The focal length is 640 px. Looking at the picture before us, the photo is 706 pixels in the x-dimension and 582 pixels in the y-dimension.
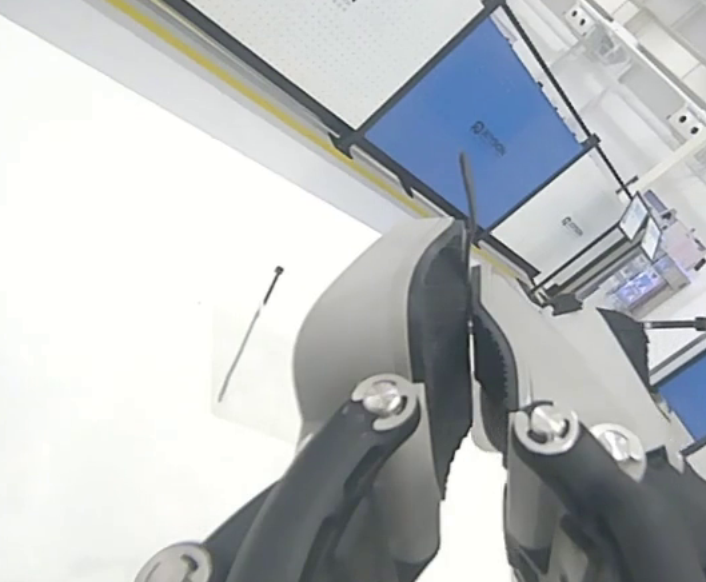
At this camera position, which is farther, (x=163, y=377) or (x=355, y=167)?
(x=355, y=167)

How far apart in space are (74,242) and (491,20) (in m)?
2.42

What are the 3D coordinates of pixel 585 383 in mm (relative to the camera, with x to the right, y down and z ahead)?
(41, 17, 102)

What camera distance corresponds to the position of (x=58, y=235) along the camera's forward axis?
0.36 meters

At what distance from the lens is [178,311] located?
0.39 m

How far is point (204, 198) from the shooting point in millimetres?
490

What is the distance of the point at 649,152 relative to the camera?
448.0 cm

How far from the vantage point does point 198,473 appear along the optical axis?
12.81 inches

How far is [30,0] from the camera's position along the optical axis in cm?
174.5

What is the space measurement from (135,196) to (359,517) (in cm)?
38.1

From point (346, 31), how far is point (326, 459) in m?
2.48

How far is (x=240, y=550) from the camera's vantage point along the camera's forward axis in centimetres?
8.1

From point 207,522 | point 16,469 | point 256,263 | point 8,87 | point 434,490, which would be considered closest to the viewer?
point 434,490

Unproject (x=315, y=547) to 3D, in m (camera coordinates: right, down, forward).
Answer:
(-0.004, 0.032, 0.079)

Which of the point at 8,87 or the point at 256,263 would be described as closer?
the point at 8,87

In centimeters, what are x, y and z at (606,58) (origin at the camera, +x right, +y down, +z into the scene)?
(216.2, -199.6, 479.3)

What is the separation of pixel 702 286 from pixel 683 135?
6.088 ft

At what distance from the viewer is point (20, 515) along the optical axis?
0.25 m

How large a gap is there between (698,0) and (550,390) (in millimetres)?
5703

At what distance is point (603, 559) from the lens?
0.246 feet

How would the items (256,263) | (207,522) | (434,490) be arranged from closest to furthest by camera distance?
(434,490) → (207,522) → (256,263)

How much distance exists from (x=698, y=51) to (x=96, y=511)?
5511 millimetres

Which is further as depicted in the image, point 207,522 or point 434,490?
point 207,522
